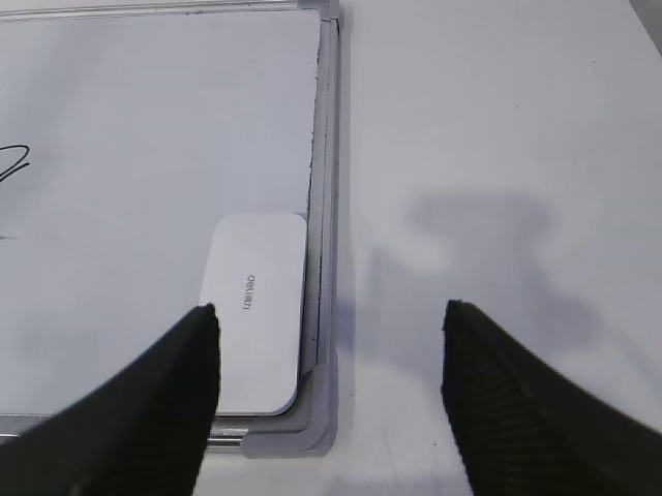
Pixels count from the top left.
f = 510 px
From where the picture was taken, point <379, 146> is about 430 millimetres away.
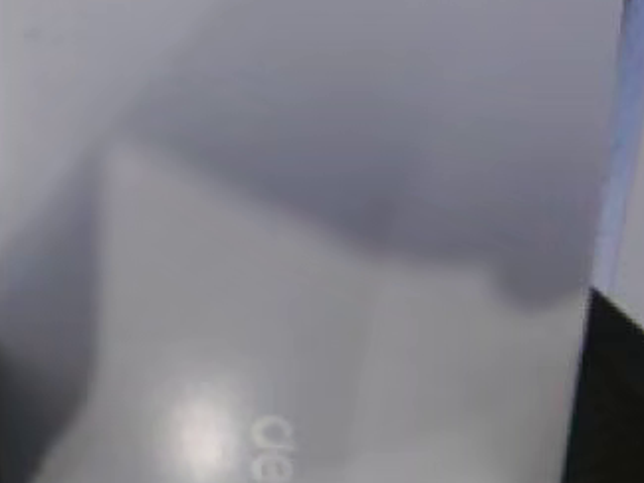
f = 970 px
From where the picture was taken, the eraser at <298, 181> is about 95 millimetres away.
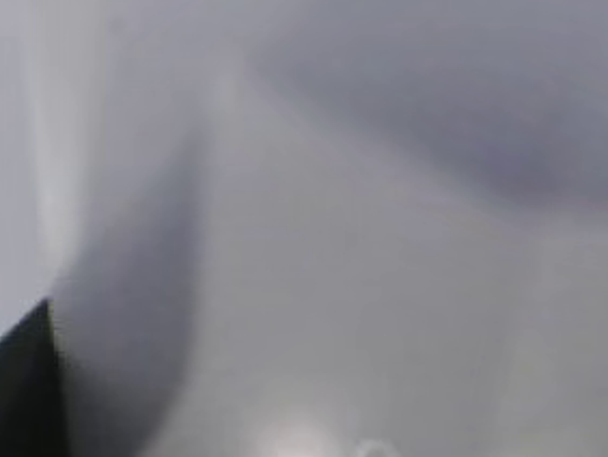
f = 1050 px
From where the picture was taken, the eraser at <382, 205> is about 94 millimetres away.
